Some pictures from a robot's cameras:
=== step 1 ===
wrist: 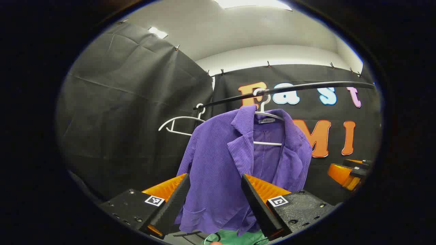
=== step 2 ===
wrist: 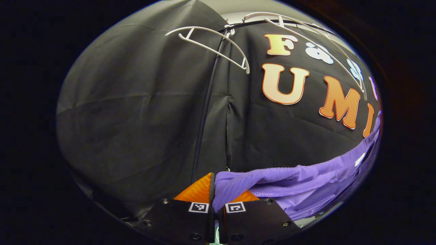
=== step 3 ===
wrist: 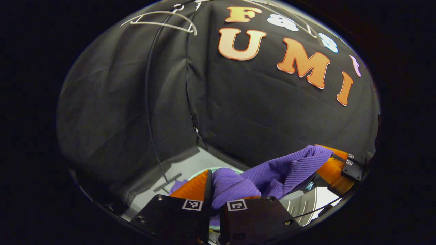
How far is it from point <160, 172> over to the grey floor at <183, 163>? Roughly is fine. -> Roughly 25 cm
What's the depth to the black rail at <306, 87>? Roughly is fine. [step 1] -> Roughly 23 cm
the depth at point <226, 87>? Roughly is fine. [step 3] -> Roughly 72 cm
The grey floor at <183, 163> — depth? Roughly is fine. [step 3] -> Roughly 90 cm
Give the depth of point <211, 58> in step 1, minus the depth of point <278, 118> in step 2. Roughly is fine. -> 170 cm
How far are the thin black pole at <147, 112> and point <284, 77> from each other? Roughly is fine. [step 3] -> Roughly 75 cm
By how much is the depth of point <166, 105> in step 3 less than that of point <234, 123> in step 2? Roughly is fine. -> 16 cm
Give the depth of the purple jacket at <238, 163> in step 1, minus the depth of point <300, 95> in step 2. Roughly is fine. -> -25 cm
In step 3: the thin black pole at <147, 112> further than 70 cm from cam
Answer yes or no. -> No
